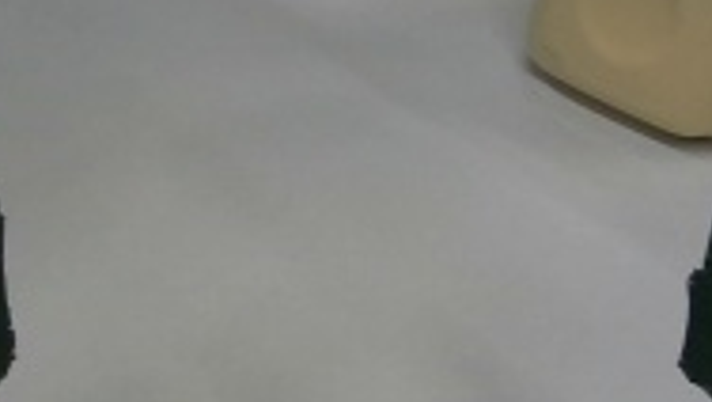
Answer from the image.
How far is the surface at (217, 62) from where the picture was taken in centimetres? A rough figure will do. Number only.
31
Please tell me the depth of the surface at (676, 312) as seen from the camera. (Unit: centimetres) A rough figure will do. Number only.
23
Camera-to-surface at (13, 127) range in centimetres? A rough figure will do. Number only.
28
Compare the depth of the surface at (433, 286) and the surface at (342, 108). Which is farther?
surface at (342, 108)
